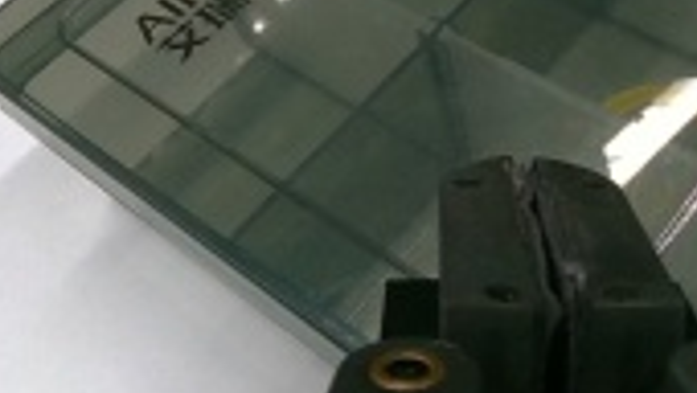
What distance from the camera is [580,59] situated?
0.185 m

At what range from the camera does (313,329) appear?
127 millimetres

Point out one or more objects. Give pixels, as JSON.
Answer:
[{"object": "yellow ring", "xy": [674, 116]}]

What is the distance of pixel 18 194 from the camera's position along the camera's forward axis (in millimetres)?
208

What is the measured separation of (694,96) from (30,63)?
127mm

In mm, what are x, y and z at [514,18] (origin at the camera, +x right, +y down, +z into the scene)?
(31, -33, 162)

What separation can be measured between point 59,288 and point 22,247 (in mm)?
15

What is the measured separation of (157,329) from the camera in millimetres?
179

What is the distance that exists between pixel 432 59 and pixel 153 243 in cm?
7.6

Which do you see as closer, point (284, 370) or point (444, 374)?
point (444, 374)

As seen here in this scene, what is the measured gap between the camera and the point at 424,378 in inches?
2.88

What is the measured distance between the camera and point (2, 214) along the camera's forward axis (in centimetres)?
20.6

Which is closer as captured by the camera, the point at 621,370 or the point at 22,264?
the point at 621,370

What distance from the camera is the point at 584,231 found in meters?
0.094

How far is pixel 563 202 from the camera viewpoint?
0.334 ft

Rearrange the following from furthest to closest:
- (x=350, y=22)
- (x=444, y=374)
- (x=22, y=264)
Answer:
(x=22, y=264)
(x=350, y=22)
(x=444, y=374)

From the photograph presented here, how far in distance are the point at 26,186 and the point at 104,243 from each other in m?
0.028

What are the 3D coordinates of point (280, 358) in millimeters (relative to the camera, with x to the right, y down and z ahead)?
(-12, 30, 168)
